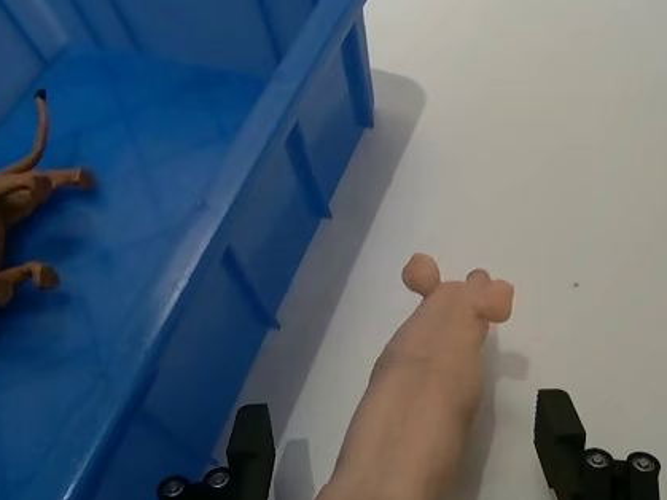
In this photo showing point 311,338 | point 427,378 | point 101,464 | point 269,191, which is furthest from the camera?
point 311,338

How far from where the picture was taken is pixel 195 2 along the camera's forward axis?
257 millimetres

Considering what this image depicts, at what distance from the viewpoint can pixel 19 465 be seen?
205mm

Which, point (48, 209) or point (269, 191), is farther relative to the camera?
point (48, 209)

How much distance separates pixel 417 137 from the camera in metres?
0.254

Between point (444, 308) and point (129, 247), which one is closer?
point (444, 308)

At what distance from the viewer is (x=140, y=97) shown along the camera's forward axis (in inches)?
11.20

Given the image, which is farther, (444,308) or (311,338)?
(311,338)

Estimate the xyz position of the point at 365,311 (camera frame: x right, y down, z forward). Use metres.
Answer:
(0.011, 0.021, 0.216)

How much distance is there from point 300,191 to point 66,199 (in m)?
0.108

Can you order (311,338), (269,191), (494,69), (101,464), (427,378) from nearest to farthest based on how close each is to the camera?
(101,464) → (427,378) → (269,191) → (311,338) → (494,69)

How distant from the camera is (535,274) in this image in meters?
0.212

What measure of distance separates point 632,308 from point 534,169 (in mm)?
66

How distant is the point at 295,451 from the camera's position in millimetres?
195

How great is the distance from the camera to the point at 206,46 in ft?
0.909

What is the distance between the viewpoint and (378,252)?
0.747ft

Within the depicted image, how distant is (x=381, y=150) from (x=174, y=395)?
5.23 inches

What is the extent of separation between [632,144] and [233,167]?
0.160 m

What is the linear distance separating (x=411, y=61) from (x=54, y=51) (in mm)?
167

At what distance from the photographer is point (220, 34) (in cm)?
26.7

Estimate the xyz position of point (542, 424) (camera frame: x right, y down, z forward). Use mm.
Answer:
(55, 46, 160)

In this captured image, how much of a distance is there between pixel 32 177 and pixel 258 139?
0.382 ft

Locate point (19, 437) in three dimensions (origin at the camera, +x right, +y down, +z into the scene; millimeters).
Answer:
(-101, 61, 210)
